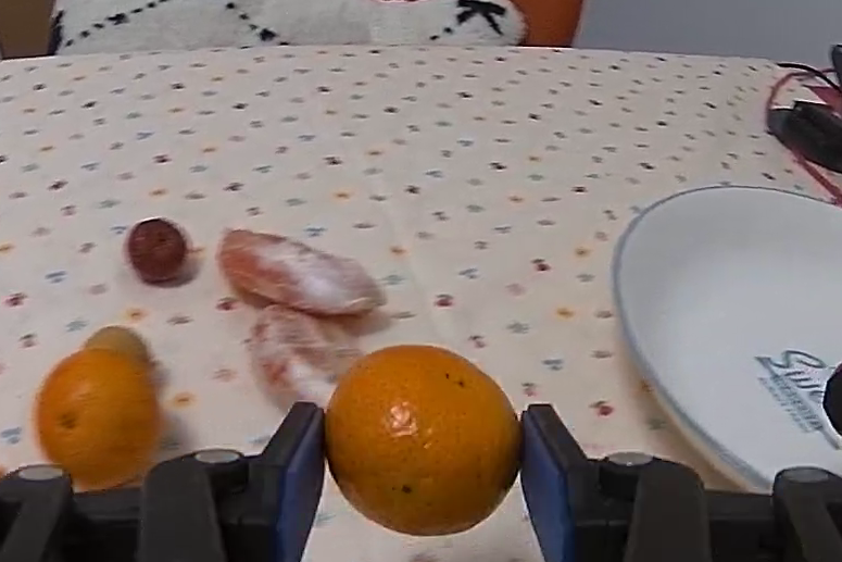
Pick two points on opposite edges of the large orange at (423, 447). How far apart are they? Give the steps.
Physical span: about 3.5 cm
Edge pixels: (423, 346), (423, 534)
Apparent span = 534 - 346 = 188 px
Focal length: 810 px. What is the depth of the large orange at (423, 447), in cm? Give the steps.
Distance from the camera = focal length * physical span / apparent span = 810 * 3.5 / 188 = 15.1 cm
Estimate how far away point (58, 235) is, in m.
0.338
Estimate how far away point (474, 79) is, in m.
0.530
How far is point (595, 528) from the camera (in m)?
0.102
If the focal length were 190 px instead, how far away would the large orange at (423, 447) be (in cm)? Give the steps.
Distance from the camera = focal length * physical span / apparent span = 190 * 3.5 / 188 = 3.5 cm
